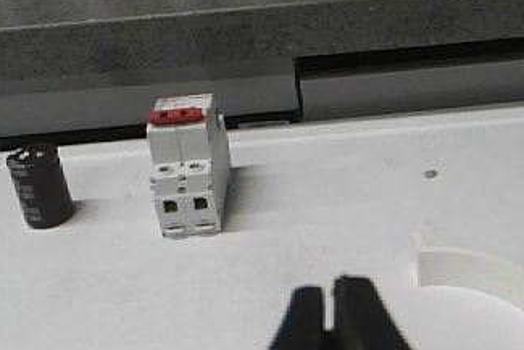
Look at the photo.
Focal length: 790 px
Q: What is the real-world size of the small black cylinder at <34, 168> at its longest?
A. 0.051 m
B. 0.024 m
A: A
